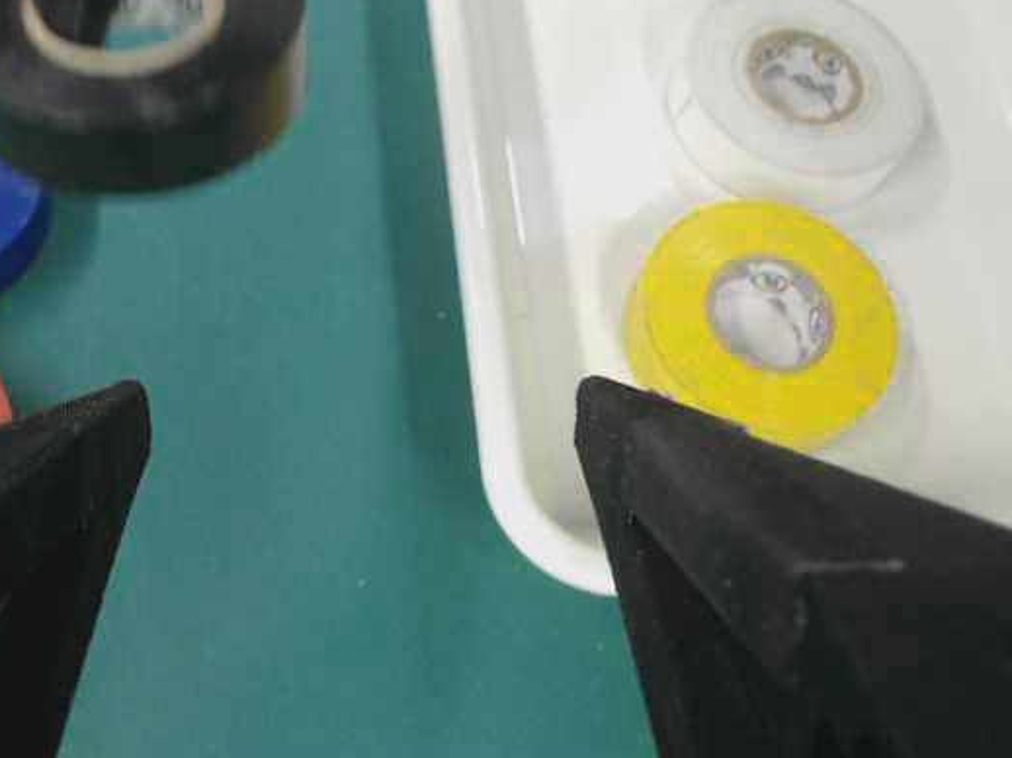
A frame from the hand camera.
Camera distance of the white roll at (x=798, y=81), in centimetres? approximately 39.6 cm
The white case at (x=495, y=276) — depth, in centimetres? approximately 32.8 cm
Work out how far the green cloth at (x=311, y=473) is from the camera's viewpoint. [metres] approximately 0.337 m
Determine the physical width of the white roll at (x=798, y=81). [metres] approximately 0.075 m
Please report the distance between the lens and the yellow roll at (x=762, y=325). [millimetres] approximately 361 mm
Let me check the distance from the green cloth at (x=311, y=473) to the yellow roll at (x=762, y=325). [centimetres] approximately 13.6 cm
